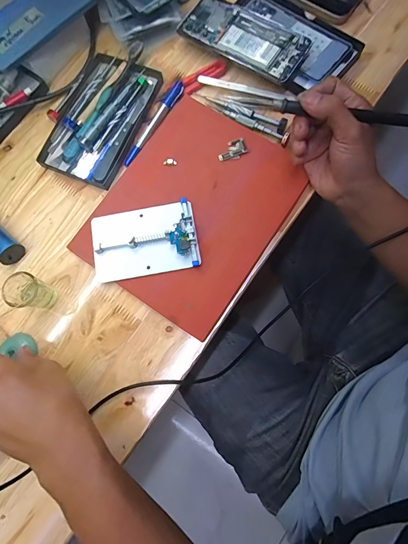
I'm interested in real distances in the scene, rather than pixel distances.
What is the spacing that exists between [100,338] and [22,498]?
173mm

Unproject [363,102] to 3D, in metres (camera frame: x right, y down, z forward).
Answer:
(0.162, -0.172, 0.317)

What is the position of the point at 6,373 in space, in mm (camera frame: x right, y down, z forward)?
(-159, 82, 252)

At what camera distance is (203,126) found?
0.393 meters

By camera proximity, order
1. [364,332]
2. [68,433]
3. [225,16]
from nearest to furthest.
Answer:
[68,433]
[225,16]
[364,332]

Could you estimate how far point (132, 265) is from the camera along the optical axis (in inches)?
14.05

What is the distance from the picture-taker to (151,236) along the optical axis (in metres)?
0.357

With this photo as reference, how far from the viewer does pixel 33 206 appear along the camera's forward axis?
15.41 inches

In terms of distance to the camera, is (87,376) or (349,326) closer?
(87,376)

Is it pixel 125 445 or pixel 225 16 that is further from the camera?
pixel 225 16

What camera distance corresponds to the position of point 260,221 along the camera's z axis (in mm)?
370

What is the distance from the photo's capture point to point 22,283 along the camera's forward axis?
0.336 metres

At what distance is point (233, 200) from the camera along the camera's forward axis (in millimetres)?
371

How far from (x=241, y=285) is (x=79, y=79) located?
341 millimetres

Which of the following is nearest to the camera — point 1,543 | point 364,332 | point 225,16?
point 1,543

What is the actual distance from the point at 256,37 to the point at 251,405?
1.570 feet

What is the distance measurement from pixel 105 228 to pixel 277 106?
227mm

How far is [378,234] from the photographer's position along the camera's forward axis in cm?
35.4

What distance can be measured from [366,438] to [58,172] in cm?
47.5

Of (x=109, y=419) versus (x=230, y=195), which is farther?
(x=230, y=195)

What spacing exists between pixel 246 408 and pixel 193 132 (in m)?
0.367

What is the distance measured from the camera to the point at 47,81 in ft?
1.372

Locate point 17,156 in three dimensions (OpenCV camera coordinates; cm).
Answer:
(-24.3, -15.0, 40.7)
